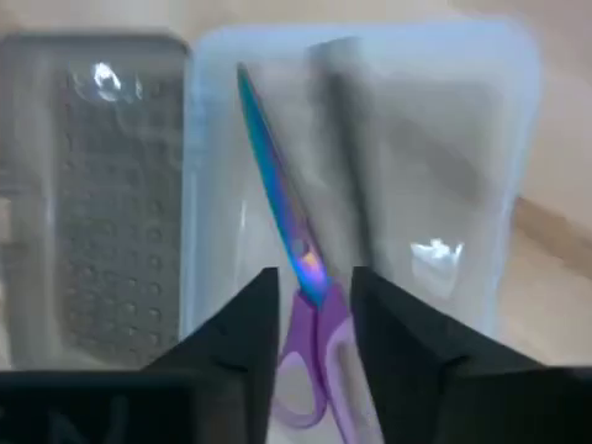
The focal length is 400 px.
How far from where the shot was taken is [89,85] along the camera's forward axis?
23.3 centimetres

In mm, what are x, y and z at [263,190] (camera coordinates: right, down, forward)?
(-17, -16, 207)

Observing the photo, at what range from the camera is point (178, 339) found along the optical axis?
0.784 feet

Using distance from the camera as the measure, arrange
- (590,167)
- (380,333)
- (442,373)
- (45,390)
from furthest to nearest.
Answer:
(590,167) → (380,333) → (442,373) → (45,390)

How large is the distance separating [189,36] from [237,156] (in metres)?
0.073

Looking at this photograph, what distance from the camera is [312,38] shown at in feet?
0.613

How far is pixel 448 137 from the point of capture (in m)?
0.169

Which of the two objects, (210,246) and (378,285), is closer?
(378,285)

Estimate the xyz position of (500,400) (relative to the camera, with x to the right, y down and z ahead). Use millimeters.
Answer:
(24, 21, 48)

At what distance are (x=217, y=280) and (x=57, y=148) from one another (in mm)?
131

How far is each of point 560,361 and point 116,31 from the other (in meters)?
0.287

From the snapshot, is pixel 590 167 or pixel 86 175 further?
pixel 86 175

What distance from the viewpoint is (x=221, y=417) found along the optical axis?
0.127 feet

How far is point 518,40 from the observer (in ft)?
0.505

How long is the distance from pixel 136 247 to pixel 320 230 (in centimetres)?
11.6

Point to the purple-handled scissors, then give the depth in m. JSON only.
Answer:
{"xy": [310, 269], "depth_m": 0.186}

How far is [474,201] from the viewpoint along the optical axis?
169mm

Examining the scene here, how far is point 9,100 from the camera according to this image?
26.9 centimetres
